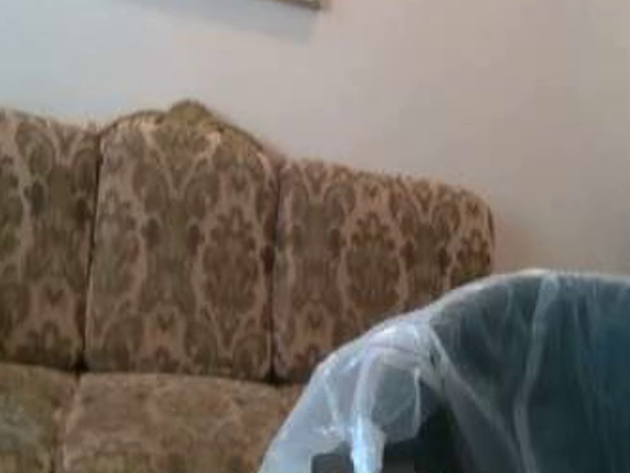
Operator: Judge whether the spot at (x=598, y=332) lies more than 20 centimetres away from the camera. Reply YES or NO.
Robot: YES.
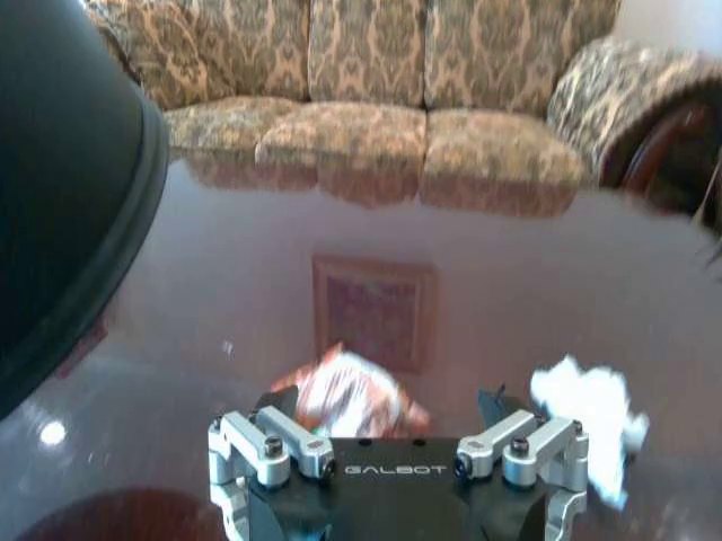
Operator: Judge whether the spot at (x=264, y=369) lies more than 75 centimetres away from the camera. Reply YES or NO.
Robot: NO.
